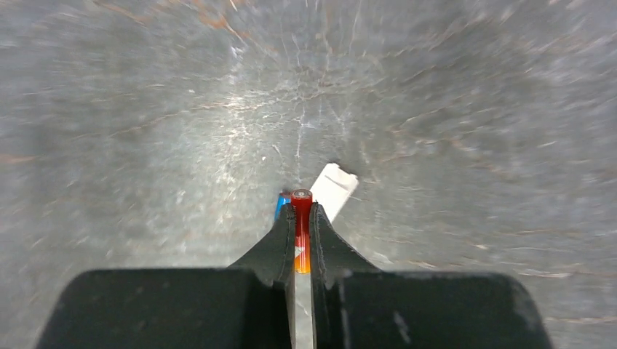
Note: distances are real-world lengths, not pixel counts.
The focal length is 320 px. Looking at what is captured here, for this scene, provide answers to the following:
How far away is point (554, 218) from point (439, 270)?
0.082m

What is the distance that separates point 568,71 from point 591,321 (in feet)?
0.581

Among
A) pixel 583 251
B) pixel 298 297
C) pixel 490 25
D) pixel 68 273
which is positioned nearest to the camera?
pixel 298 297

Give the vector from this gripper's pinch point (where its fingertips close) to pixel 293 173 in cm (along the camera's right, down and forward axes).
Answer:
(-0.8, -1.8, 6.1)

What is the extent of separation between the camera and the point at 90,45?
0.651 ft

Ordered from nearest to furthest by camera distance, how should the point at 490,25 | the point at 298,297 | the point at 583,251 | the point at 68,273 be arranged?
the point at 298,297 < the point at 490,25 < the point at 583,251 < the point at 68,273

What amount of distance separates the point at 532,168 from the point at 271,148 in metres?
0.168

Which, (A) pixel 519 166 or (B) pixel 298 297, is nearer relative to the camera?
(B) pixel 298 297

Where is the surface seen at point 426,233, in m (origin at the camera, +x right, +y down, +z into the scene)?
(0.082, 0.040, 0.214)

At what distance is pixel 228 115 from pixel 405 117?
11.3cm

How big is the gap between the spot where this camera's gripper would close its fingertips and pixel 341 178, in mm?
64

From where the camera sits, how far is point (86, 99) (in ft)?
0.681

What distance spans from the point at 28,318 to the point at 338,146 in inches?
11.50

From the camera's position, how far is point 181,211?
0.224m

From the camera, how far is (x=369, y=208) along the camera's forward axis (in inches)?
8.38

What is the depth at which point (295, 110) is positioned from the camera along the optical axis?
0.655 ft

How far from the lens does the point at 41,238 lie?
238mm

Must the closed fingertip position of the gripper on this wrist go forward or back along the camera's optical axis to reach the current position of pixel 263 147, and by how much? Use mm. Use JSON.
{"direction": "forward", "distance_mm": 58}

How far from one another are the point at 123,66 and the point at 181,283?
0.700ft

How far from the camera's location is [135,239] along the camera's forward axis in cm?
23.2

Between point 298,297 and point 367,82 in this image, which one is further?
point 367,82

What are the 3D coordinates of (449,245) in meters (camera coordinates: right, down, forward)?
(0.098, 0.049, 0.216)

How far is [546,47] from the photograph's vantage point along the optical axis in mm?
180

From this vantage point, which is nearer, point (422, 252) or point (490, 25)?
point (490, 25)

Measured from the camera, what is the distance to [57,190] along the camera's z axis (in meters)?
0.227

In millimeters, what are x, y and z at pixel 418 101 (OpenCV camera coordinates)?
(68, -45, 193)

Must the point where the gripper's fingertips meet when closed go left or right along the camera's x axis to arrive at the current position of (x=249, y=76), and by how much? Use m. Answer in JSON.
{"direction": "left", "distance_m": 0.035}
